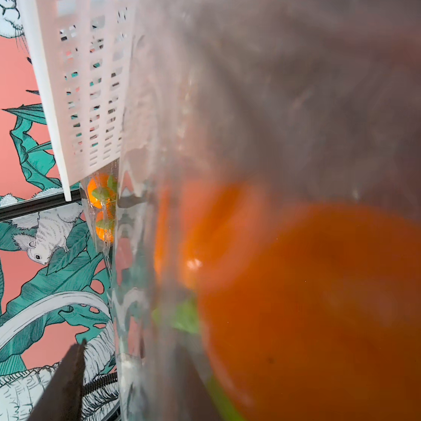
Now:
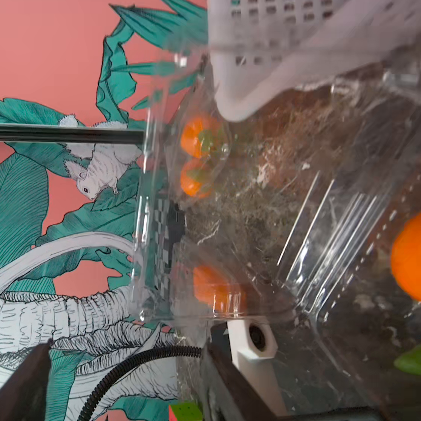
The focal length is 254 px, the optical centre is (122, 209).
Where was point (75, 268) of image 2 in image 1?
[41, 337]
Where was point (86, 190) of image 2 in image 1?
[38, 257]
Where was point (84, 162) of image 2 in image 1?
[31, 231]
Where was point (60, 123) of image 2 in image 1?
[0, 204]
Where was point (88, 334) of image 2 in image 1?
hidden
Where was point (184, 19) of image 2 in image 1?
hidden
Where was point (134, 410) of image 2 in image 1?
out of view
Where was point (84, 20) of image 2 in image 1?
out of view
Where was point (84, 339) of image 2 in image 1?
hidden
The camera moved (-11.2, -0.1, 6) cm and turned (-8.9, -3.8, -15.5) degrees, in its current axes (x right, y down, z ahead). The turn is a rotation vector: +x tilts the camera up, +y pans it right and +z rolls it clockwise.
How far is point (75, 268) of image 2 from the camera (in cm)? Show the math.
In image 1: (41, 337)
Lens distortion: small, but non-square pixels can throw off triangulation
Estimated depth ≈ 69.6 cm
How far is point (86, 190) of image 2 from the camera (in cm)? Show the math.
In image 1: (38, 257)
Lens distortion: small
With the camera's turn undone = (38, 257) rotated by (8.9, 3.8, 15.5) degrees = (53, 196)
Parallax in x = 53 − 86 = -33 px
Pixels from centre = 53 − 122 = -69 px
Depth = (focal length × move right − pixels from centre × move ahead) / parallax = (254 × (-11.2) − (-69) × 6) / (-33) = (-2844.8 − (-414)) / (-33) = -2430.8 / (-33) = 73.7 cm
